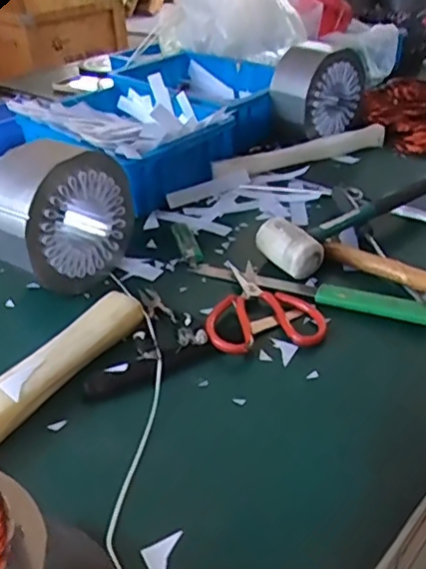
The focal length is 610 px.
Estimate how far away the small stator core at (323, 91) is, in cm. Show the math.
Opposite edges: (317, 42), (317, 138)
Actual size across the line of sight ≈ 14.8 cm
Size in the image = 138 - 42 = 96 px
Distance from the camera = focal length * actual size / size in the image = 610 * 14.8 / 96 = 94.0 cm
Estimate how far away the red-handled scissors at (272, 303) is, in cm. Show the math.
Opposite edges: (223, 299), (317, 345)
Actual size across the line of sight ≈ 10.8 cm
Size in the image = sqrt((317 - 223)^2 + (345 - 299)^2) = 105 px
Distance from the camera = focal length * actual size / size in the image = 610 * 10.8 / 105 = 62.7 cm
